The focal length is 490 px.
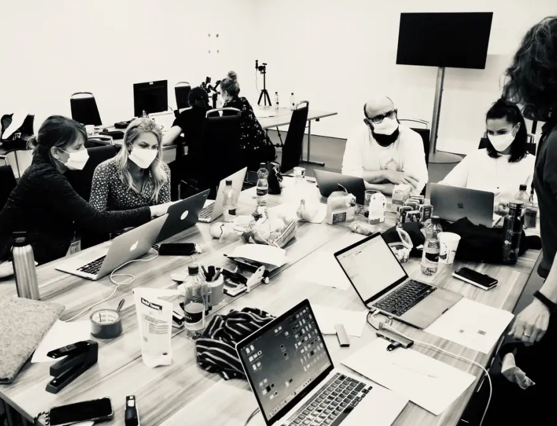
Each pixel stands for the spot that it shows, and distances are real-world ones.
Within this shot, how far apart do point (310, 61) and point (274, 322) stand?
26.2 feet

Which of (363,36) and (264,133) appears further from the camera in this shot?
(363,36)

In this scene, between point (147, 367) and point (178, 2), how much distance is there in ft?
24.0

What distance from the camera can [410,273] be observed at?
6.91ft

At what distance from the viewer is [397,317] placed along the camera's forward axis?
5.69 ft

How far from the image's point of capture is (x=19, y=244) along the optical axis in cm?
172

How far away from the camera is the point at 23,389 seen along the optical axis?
1369 millimetres

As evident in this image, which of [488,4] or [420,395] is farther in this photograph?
[488,4]

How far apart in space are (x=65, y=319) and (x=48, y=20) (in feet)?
17.9

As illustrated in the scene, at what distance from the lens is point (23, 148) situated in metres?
5.01

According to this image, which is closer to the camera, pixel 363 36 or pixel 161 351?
pixel 161 351

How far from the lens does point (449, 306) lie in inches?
71.7

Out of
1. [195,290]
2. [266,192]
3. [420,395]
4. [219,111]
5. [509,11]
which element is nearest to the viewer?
[420,395]

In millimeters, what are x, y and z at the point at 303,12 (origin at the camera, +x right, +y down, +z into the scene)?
(443, -3494, 8522)

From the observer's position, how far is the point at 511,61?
1677mm

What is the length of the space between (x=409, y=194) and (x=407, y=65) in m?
5.28

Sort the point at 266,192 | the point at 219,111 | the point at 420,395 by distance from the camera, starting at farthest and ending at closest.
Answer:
the point at 219,111 → the point at 266,192 → the point at 420,395

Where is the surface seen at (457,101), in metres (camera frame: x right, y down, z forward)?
(2.70, -1.68, 7.29)

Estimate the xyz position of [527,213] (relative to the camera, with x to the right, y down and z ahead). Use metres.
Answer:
(1.36, 0.00, 2.62)

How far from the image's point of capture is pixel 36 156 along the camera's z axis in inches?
95.7

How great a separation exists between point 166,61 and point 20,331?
678 centimetres

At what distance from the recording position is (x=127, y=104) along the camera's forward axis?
718 centimetres

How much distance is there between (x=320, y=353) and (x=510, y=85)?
1.12 m
